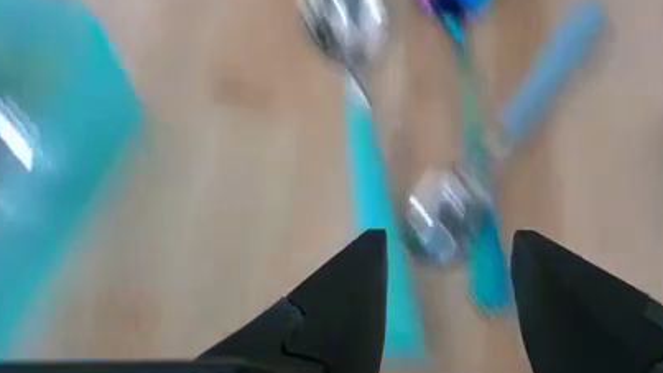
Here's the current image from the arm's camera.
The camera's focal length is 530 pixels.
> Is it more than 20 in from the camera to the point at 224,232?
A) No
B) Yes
A
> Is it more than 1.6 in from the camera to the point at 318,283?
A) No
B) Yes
B
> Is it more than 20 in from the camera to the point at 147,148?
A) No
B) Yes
A
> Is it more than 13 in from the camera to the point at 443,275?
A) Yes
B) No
B
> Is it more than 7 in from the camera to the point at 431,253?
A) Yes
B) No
A
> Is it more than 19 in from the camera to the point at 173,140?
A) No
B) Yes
A
